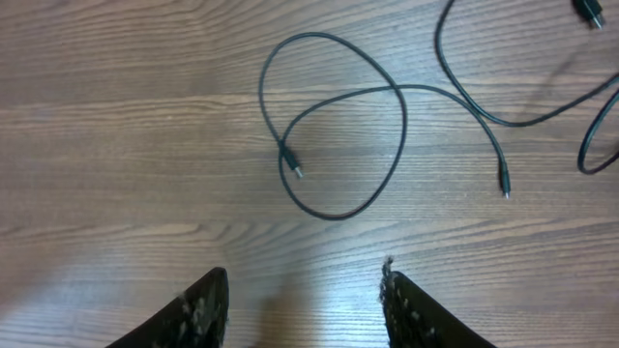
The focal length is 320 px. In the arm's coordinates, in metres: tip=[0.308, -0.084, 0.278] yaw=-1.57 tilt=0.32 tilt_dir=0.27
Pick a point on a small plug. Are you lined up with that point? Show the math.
Small plug: at (596, 22)
Where the gripper would land: (330, 168)
Gap right in the picture ~ 0.268 m
Gap up in the picture ~ 0.160 m
Picture right, in the arm's axes = (cos(yaw), sin(yaw)) = (cos(-1.57), sin(-1.57)) = (0.001, -1.000)
Picture up, in the arm's axes = (-sin(yaw), cos(yaw)) = (1.000, 0.001)
Move = gap right * picture right + gap up * picture up = 0.268 * (0.001, -1.000) + 0.160 * (1.000, 0.001) = (0.160, -0.268) m
Goal = tip + move = (0.308, -0.084) + (0.160, -0.268) = (0.468, -0.352) m
Length of the move = sqrt(0.160**2 + (-0.268)**2) = 0.312 m
Lined up (within 0.02 m)? 0.312 >= 0.02, so no
